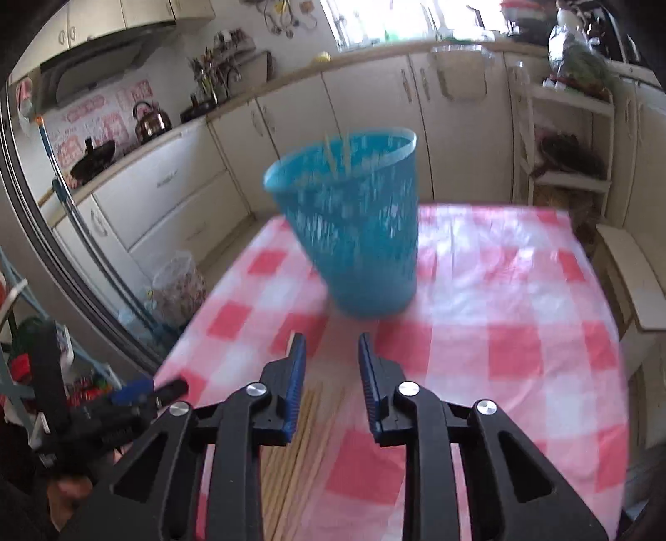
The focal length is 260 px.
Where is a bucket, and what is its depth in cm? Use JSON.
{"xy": [354, 233], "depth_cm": 18.4}
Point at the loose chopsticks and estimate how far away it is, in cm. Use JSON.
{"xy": [300, 446], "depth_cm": 18.0}
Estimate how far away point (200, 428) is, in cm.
6.2
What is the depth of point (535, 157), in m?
0.595
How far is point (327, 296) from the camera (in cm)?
30.7
